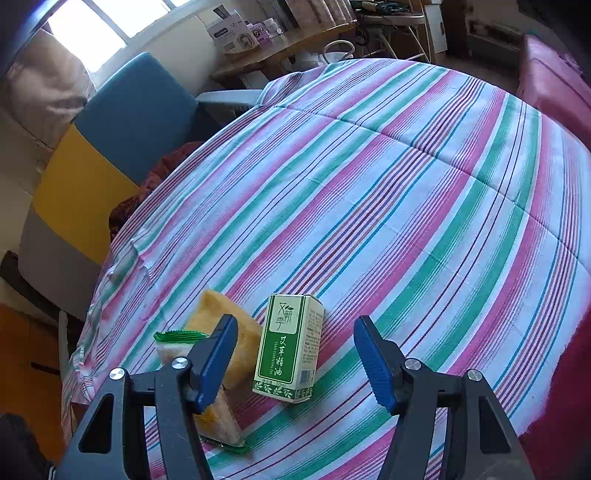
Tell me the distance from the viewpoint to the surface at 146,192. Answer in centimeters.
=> about 41.0 centimeters
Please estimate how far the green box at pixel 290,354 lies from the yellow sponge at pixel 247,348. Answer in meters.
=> about 0.038 meters
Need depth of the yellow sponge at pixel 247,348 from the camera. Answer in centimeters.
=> about 15.1 centimeters
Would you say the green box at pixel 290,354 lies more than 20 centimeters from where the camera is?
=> no
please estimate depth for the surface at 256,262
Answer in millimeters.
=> about 207 millimeters
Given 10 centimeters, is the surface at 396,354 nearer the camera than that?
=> yes
